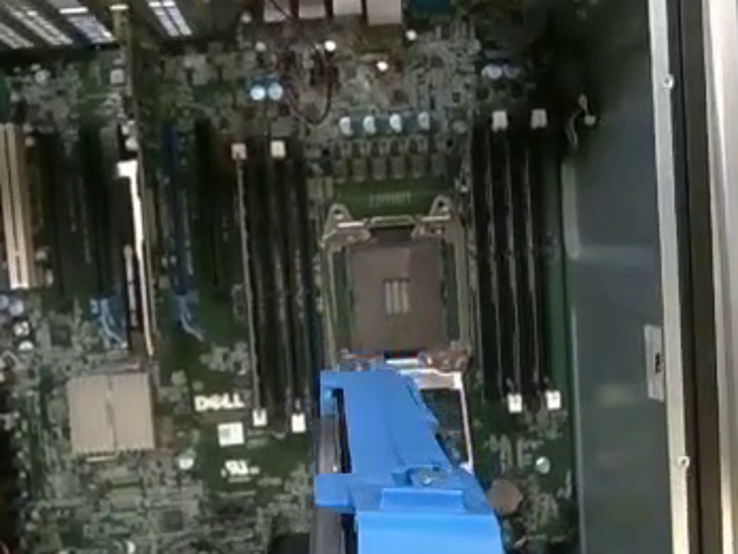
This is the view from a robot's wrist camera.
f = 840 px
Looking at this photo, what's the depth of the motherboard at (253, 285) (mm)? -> I'd estimate 447 millimeters.
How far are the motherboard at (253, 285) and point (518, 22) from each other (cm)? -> Somewhere around 19.7 centimeters.
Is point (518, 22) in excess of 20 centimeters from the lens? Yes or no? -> Yes.
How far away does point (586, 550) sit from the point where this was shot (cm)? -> About 46.5 centimeters.
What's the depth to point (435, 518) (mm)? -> It's 112 millimeters away.
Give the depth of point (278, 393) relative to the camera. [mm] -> Point (278, 393) sits about 449 millimeters away.
